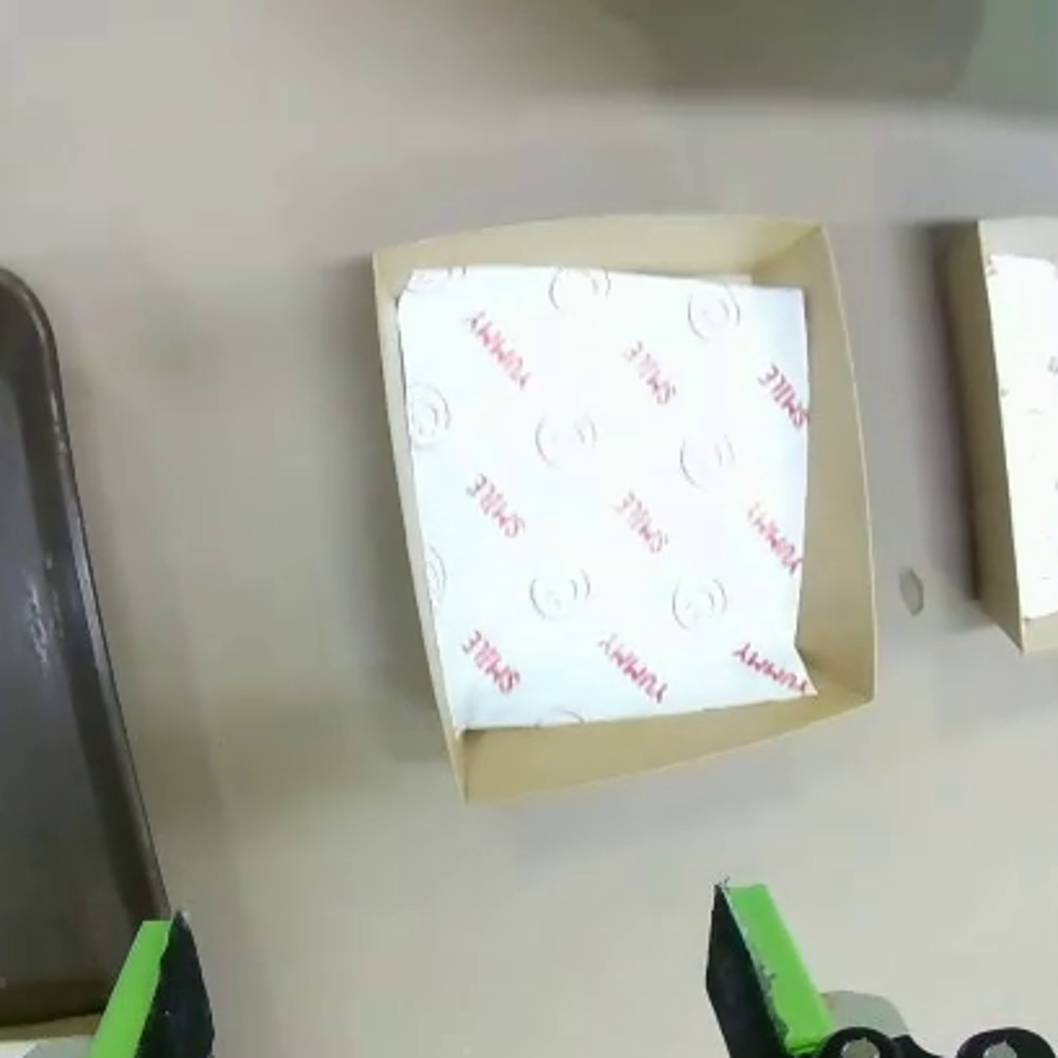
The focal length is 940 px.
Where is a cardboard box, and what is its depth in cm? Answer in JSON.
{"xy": [500, 764], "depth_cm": 25.9}
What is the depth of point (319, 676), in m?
0.26
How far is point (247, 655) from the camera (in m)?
0.26
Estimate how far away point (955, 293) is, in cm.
27.1
